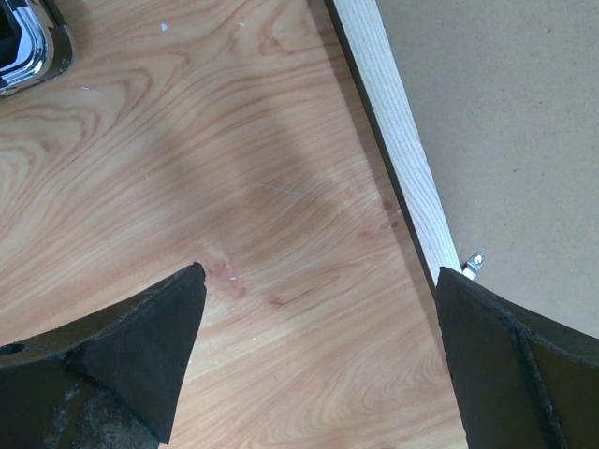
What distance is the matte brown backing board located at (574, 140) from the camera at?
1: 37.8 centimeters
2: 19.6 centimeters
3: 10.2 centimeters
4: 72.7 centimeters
2: 19.6 centimeters
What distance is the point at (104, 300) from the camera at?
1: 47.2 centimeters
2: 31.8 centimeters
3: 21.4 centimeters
3: 21.4 centimeters
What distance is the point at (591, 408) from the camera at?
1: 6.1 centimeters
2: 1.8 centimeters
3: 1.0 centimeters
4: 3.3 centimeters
1: 6.1 centimeters
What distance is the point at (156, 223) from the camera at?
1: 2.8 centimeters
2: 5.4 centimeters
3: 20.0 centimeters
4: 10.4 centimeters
3: 20.0 centimeters
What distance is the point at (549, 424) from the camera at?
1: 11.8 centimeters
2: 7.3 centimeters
2: 7.3 centimeters
